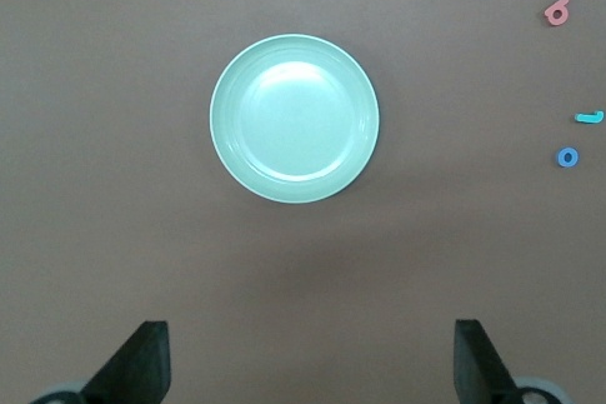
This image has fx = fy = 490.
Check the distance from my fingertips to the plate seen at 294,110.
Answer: 436 mm.
